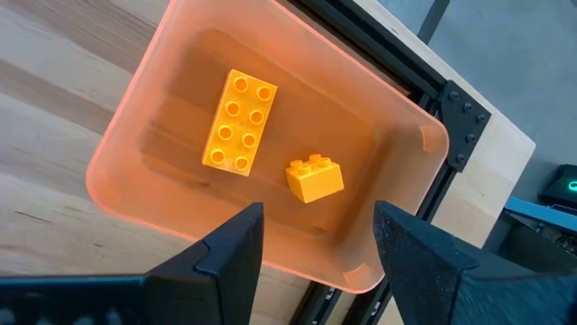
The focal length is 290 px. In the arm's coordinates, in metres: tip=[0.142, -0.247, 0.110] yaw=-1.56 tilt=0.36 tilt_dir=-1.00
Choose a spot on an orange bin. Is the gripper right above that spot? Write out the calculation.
Orange bin: at (341, 116)
Spot straight below the gripper: (258, 161)
Gap right in the image ≈ 0.068 m
Gap up in the image ≈ 0.033 m
Image right, in the arm's axes = (cos(yaw), sin(yaw)) = (cos(-1.56), sin(-1.56)) = (0.011, -1.000)
Image up, in the arm's axes = (-sin(yaw), cos(yaw)) = (1.000, 0.011)
Move = gap right × image right + gap up × image up = 0.068 × (0.011, -1.000) + 0.033 × (1.000, 0.011) = (0.034, -0.068) m
Target = tip + move = (0.142, -0.247) + (0.034, -0.068) = (0.176, -0.315) m
Length of the move = √(0.034² + (-0.068)²) = 0.076 m
Lined up (within 0.02 m)? 0.076 ≥ 0.02, so no
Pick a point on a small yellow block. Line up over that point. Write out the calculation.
Small yellow block: at (247, 97)
Spot straight below the gripper: (258, 161)
Gap right in the image ≈ -0.012 m
Gap up in the image ≈ 0.046 m
Image right, in the arm's axes = (cos(yaw), sin(yaw)) = (cos(-1.56), sin(-1.56)) = (0.011, -1.000)
Image up, in the arm's axes = (-sin(yaw), cos(yaw)) = (1.000, 0.011)
Move = gap right × image right + gap up × image up = -0.012 × (0.011, -1.000) + 0.046 × (1.000, 0.011) = (0.046, 0.013) m
Target = tip + move = (0.142, -0.247) + (0.046, 0.013) = (0.188, -0.234) m
Length of the move = √(0.046² + 0.013²) = 0.048 m
Lined up before moving (within 0.02 m)? 0.048 ≥ 0.02, so no
